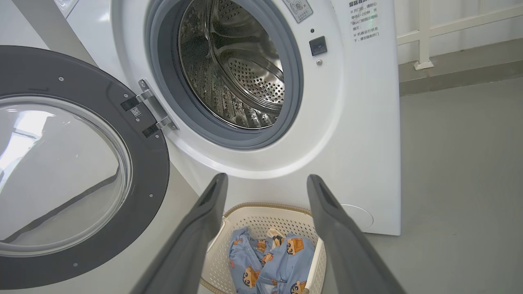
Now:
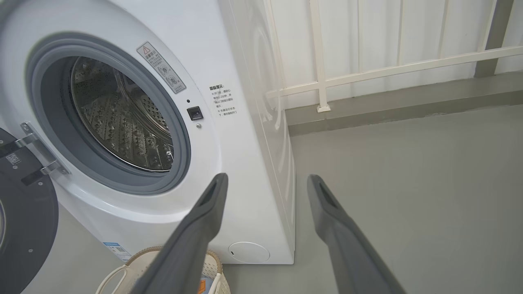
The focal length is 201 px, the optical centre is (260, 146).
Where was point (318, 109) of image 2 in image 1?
[417, 66]
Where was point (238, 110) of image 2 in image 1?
[381, 30]
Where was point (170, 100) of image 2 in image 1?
[289, 32]
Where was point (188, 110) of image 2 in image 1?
[311, 42]
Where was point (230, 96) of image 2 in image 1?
[375, 12]
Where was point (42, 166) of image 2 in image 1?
[156, 121]
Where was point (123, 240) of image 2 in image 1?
hidden
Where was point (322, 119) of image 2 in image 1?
[423, 77]
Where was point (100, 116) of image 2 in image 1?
[195, 79]
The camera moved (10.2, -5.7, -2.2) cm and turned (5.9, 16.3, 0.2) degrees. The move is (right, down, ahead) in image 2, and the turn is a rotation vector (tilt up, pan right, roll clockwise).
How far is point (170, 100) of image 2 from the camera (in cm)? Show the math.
Match in image 1: (289, 32)
Lens distortion: small
With the camera's turn undone = (289, 32) rotated by (-5.9, -16.3, -0.2) degrees = (231, 58)
Shift in x = 231 − 170 = 61 px
Pixels from centre = 231 − 260 = -29 px
Depth = (focal length × move right − pixels from centre × move ahead) / shift = (201 × 10.2 − (-29) × (-2.2)) / 61 = (2050.2 − 63.8) / 61 = 1986.4 / 61 = 32.6 cm
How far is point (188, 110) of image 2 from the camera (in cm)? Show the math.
Match in image 1: (311, 42)
Lens distortion: small
With the camera's turn undone = (311, 42) rotated by (-5.9, -16.3, -0.2) degrees = (251, 70)
Shift in x = 251 − 188 = 63 px
Pixels from centre = 251 − 260 = -9 px
Depth = (focal length × move right − pixels from centre × move ahead) / shift = (201 × 10.2 − (-9) × (-2.2)) / 63 = (2050.2 − 19.8) / 63 = 2030.4 / 63 = 32.2 cm
